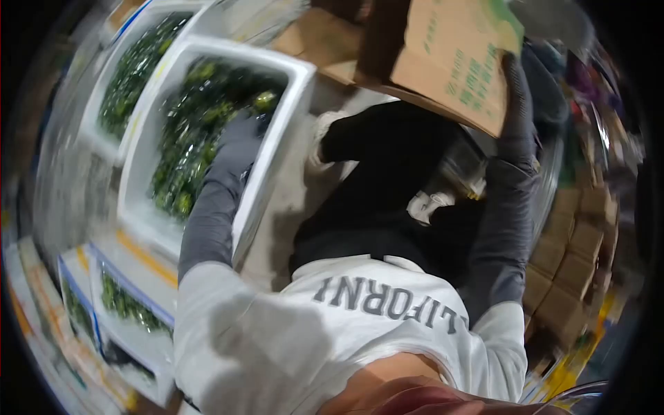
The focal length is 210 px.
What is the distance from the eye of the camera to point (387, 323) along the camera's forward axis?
19.4 centimetres

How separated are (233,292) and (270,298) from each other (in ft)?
0.14

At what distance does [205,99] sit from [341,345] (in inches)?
21.90

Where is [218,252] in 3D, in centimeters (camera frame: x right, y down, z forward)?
(-18.2, 6.6, 31.8)

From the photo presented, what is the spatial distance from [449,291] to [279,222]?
570 mm

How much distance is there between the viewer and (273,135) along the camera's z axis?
0.38 m

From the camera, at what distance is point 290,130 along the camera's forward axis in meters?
0.65

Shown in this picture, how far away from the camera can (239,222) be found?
0.40 metres

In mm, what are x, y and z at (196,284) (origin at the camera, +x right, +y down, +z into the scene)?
(-154, 83, 205)

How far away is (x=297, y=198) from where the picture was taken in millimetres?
695

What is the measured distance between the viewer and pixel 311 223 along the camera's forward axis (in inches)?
16.98

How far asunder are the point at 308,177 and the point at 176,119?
44.0 cm

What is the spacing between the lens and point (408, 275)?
0.768 ft

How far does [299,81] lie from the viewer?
0.36 metres

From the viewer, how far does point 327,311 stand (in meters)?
0.19

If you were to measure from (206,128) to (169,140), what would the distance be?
4.89 inches

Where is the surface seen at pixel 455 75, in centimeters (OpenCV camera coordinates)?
(11.9, -12.9, 14.1)

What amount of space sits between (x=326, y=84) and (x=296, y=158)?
26.7cm
